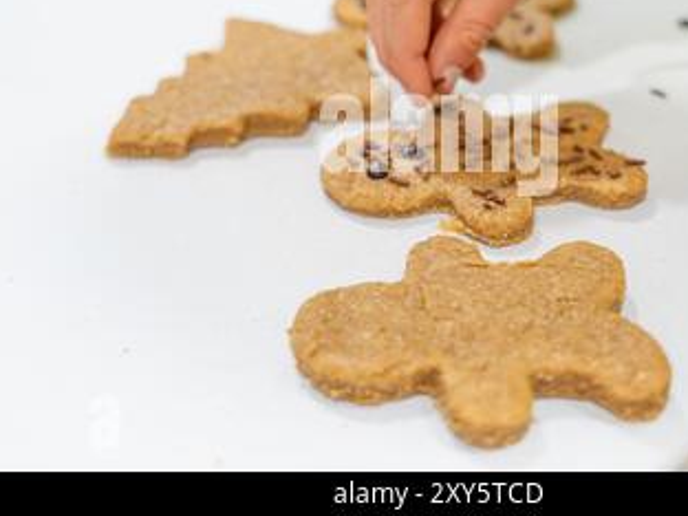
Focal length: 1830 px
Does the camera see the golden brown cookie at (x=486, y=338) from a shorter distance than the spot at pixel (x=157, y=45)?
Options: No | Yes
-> Yes
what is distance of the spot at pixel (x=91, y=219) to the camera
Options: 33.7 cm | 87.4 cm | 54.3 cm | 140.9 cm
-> 54.3 cm
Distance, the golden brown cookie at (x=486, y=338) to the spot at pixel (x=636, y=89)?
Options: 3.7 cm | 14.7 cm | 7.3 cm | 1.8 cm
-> 14.7 cm
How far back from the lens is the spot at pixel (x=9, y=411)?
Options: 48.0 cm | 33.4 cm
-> 48.0 cm
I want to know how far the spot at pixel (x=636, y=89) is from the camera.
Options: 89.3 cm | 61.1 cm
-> 61.1 cm
